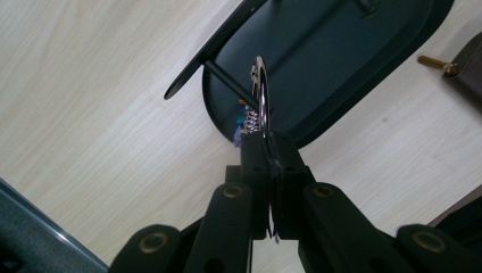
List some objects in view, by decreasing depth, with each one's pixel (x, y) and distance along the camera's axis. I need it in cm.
black tray: [322, 58]; 28.2 cm
brass screw: [450, 68]; 27.1 cm

